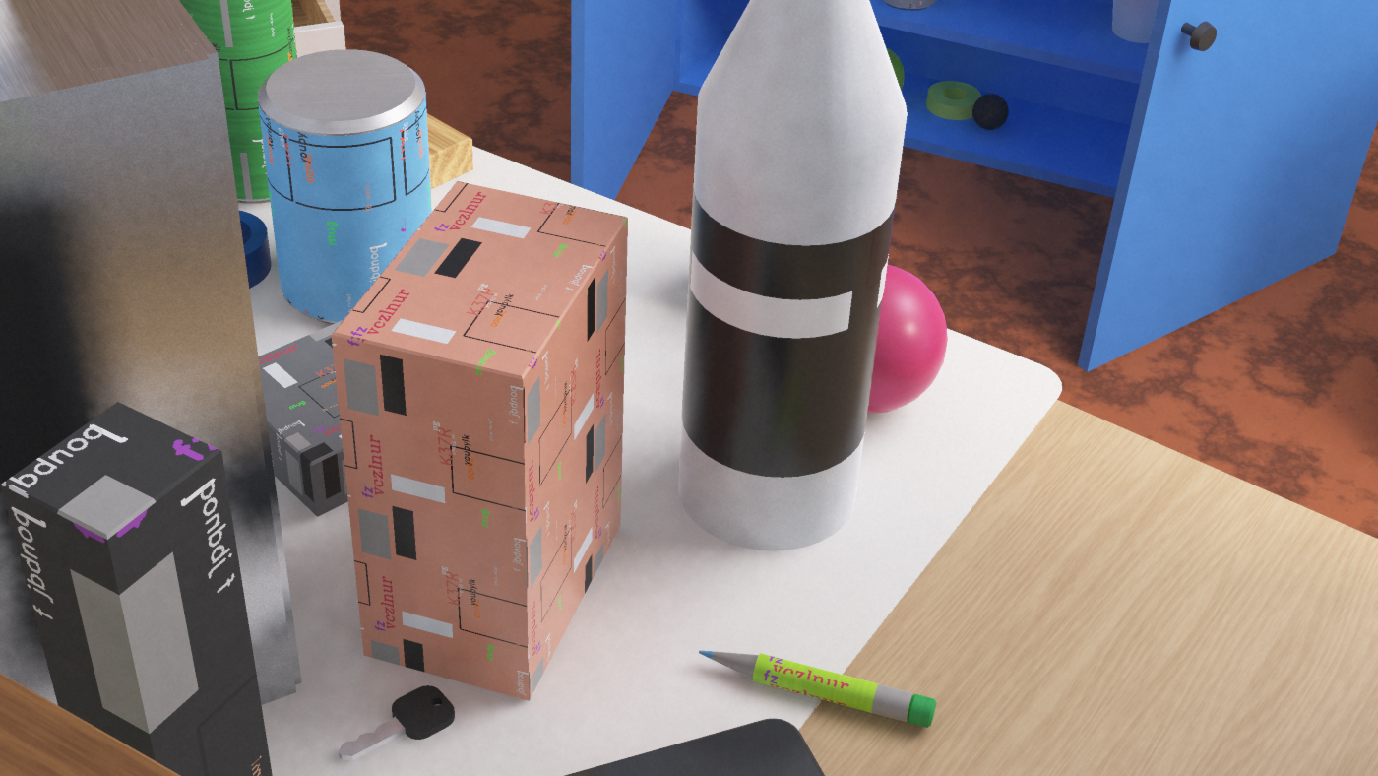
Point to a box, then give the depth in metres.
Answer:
[484,433], 0.590 metres

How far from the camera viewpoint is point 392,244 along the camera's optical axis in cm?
81.9

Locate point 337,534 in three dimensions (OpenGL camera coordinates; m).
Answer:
(-0.144, -0.060, -0.731)

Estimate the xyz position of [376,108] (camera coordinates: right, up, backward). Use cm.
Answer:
(-13.7, 12.2, -78.5)

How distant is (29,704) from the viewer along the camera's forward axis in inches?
15.50

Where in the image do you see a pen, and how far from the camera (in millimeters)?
[830,686], 664 millimeters

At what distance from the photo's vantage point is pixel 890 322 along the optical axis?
0.763 metres

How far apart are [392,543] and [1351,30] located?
1.512 metres

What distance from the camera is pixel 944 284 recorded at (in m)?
2.020

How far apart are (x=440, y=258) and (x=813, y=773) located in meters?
0.223

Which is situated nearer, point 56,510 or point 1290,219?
point 56,510

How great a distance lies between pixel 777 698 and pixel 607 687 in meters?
0.064

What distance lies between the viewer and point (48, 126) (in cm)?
48.9

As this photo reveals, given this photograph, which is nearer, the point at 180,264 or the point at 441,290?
the point at 180,264

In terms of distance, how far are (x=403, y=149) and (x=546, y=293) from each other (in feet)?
0.714

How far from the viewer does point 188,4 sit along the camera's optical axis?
856mm

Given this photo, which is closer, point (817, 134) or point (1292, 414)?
point (817, 134)

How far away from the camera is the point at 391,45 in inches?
94.87

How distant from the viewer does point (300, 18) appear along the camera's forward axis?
2053mm
